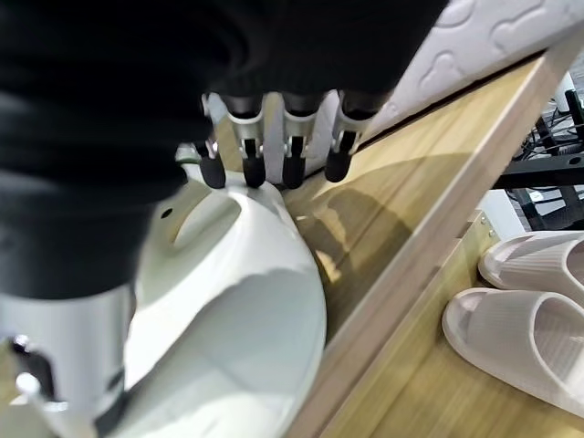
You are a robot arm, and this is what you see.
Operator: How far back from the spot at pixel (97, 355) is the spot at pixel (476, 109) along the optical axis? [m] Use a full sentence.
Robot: The distance from the camera to the spot at pixel (476, 109) minus the distance to the spot at pixel (97, 355) comes out to 0.070 m.
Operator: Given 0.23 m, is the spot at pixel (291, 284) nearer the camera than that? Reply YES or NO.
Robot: YES
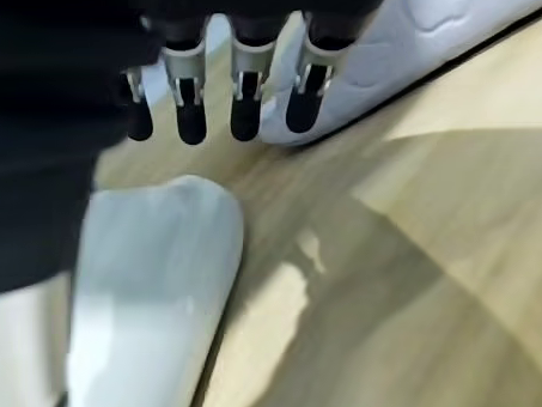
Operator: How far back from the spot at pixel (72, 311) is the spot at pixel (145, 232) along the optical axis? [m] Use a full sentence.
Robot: The distance from the camera to the spot at pixel (145, 232) minus the distance to the spot at pixel (72, 311) comes out to 0.095 m.
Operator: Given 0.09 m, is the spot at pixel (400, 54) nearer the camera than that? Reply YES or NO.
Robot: NO
